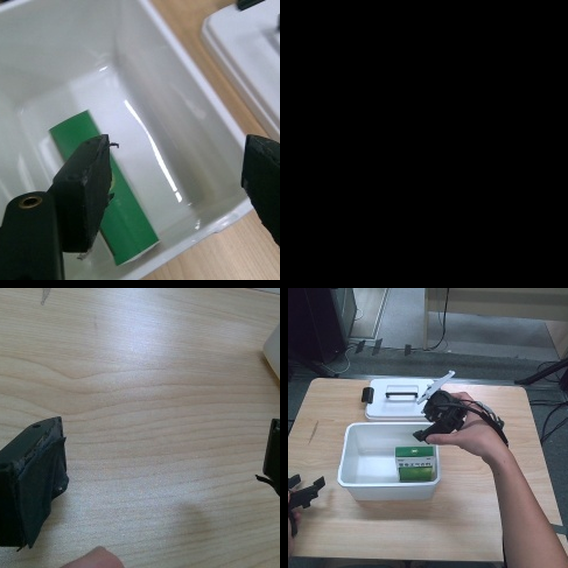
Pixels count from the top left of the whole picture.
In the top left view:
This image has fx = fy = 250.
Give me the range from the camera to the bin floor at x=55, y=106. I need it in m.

0.323 m

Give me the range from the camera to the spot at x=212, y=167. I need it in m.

0.236 m

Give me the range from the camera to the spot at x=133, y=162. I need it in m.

0.298 m

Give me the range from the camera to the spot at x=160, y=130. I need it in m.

0.308 m

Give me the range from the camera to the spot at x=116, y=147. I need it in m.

0.304 m

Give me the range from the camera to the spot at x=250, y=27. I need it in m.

0.321 m

